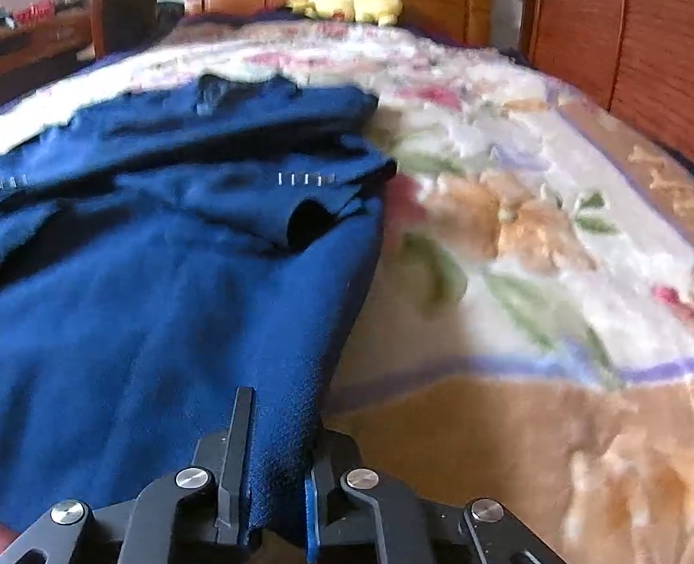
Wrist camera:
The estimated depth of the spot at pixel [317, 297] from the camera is 7.0 inches.
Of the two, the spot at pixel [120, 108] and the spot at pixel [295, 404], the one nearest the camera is the spot at pixel [295, 404].
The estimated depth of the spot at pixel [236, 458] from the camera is 3.2 inches.
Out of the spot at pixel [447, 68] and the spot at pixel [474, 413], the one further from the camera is the spot at pixel [447, 68].
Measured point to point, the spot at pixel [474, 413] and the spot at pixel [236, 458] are 5.3 inches apart.
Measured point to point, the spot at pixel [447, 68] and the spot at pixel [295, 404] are 41.6 inches apart.
